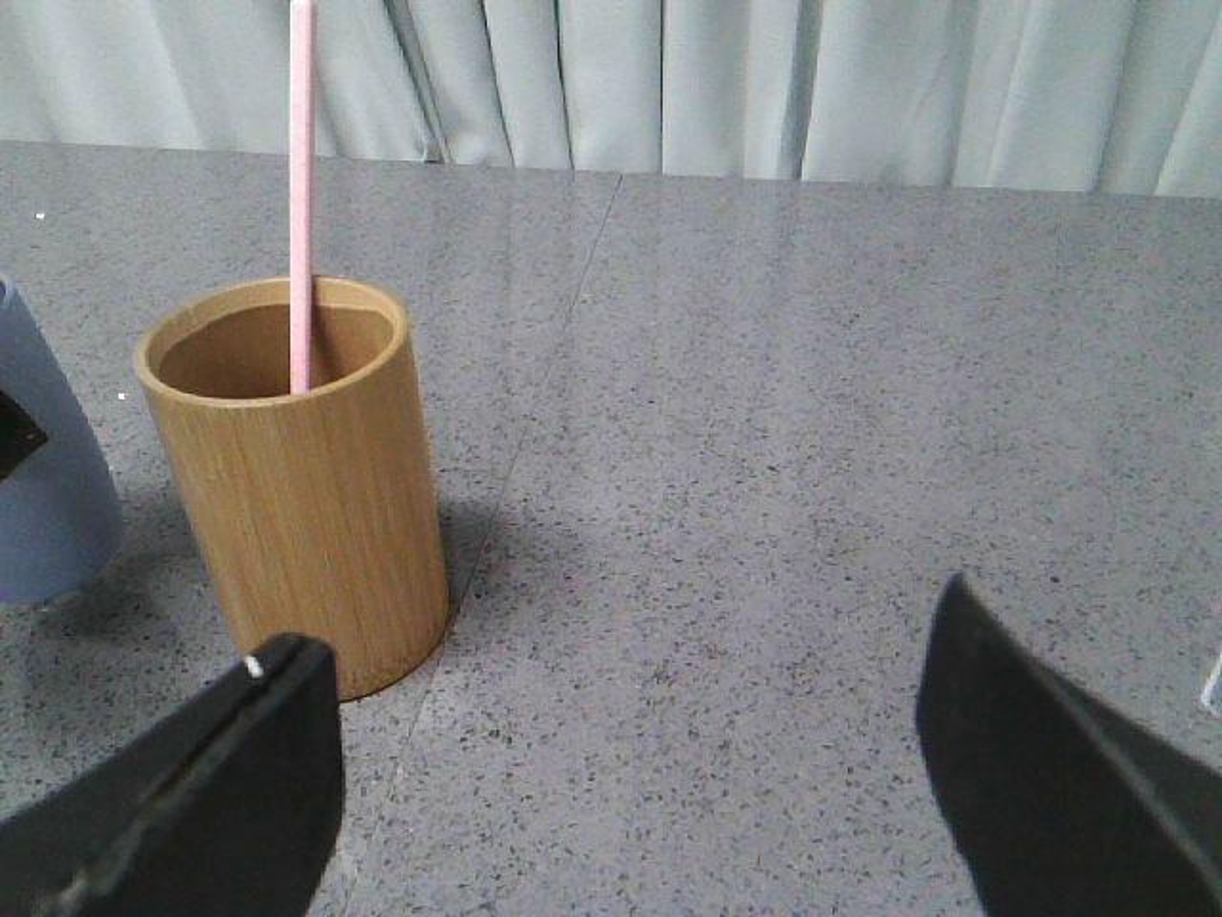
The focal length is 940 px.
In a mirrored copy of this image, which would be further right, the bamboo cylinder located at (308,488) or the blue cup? The blue cup.
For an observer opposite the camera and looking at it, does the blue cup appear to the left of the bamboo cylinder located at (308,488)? No.
